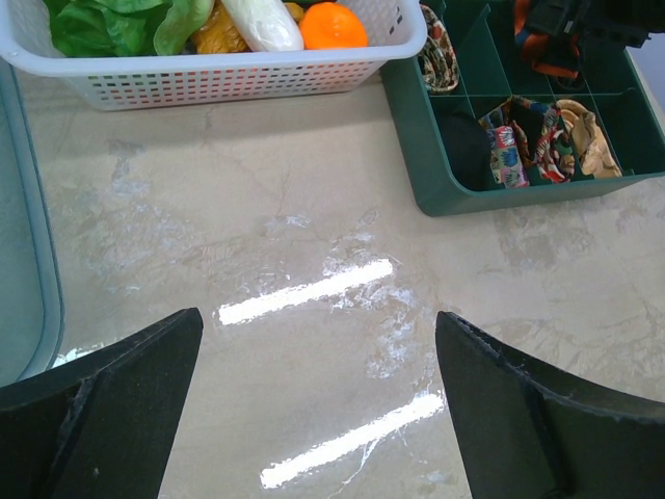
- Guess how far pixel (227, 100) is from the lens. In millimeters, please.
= 410
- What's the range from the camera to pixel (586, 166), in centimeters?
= 44.5
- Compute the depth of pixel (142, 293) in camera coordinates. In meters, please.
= 0.348
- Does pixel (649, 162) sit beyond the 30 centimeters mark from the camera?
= yes
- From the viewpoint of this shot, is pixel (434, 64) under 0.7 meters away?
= yes
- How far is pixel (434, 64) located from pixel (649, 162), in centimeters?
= 28.6
